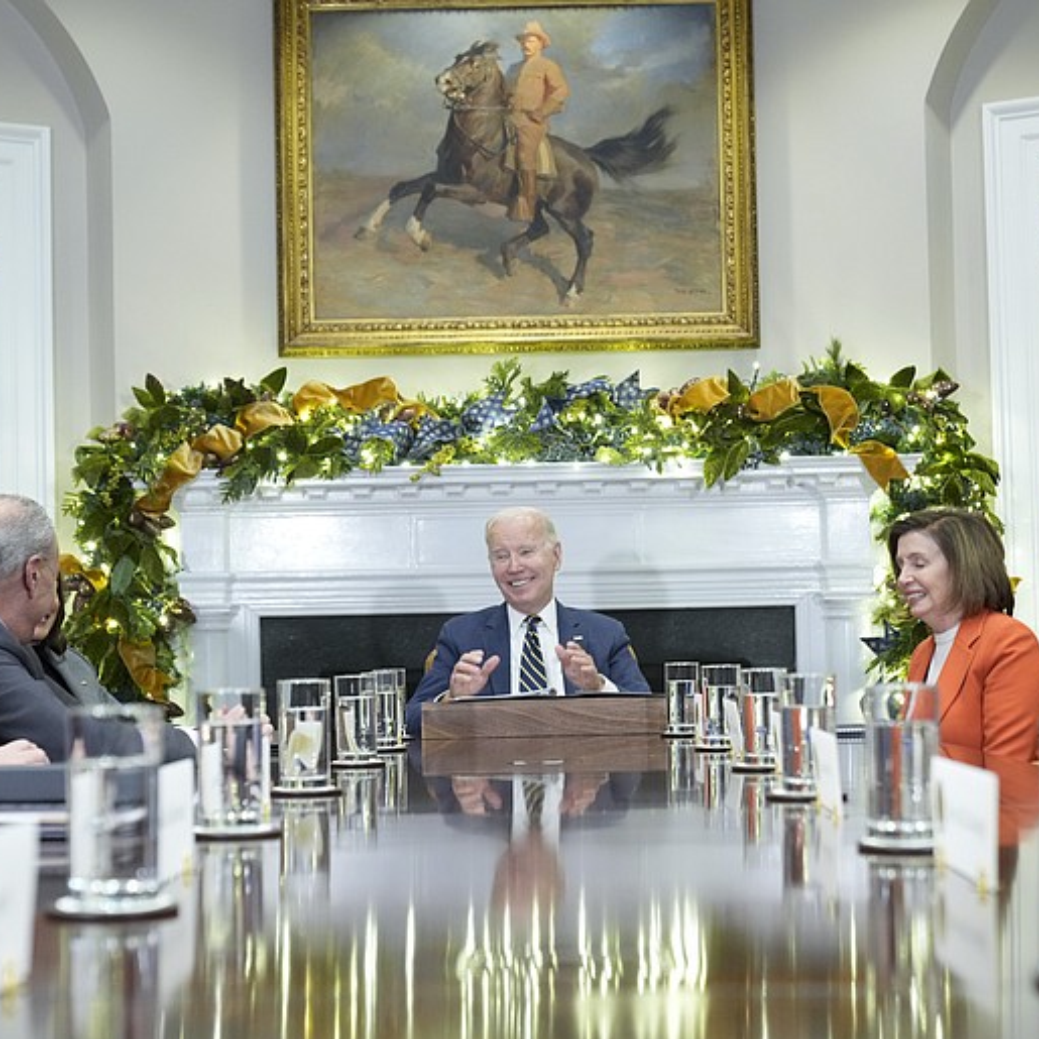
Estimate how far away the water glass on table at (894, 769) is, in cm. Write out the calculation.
Opposite edges: (901, 682), (897, 855)
True size ≈ 16.9 cm
Size in the image = sqrt((901 - 897)^2 + (855 - 682)^2) = 173 px
Focal length ≈ 1830 px
Distance from the camera = focal length * true size / size in the image = 1830 * 16.9 / 173 = 178.8 cm
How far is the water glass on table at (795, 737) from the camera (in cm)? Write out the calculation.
Opposite edges: (807, 674), (799, 801)
True size ≈ 16.8 cm
Size in the image = sqrt((807 - 799)^2 + (801 - 674)^2) = 127 px
Distance from the camera = focal length * true size / size in the image = 1830 * 16.8 / 127 = 242.1 cm
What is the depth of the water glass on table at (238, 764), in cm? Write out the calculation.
Opposite edges: (239, 688), (238, 840)
True size ≈ 16.8 cm
Size in the image = sqrt((239 - 238)^2 + (840 - 688)^2) = 152 px
Distance from the camera = focal length * true size / size in the image = 1830 * 16.8 / 152 = 202.3 cm
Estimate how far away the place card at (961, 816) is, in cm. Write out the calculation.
Opposite edges: (966, 764), (966, 879)
True size ≈ 10.2 cm
Size in the image = 879 - 764 = 115 px
Distance from the camera = focal length * true size / size in the image = 1830 * 10.2 / 115 = 162.3 cm
